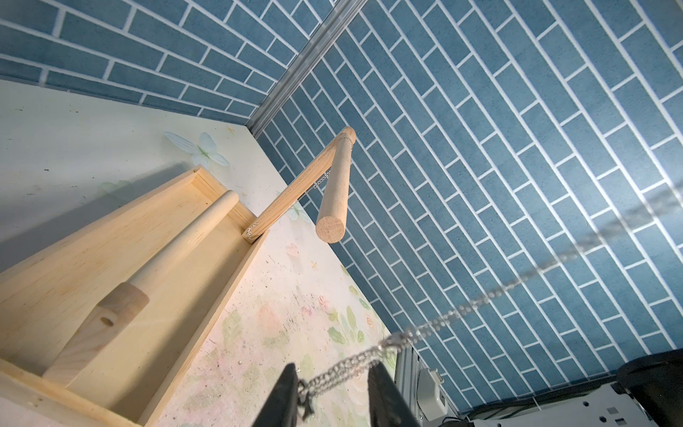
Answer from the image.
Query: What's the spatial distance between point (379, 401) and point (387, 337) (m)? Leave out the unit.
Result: 0.634
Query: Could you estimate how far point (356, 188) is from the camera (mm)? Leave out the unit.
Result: 665
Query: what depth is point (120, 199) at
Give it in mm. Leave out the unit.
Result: 302
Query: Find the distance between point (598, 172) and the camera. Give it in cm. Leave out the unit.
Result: 48.4
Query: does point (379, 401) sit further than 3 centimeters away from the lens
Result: Yes
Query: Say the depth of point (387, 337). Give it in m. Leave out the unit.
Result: 0.651
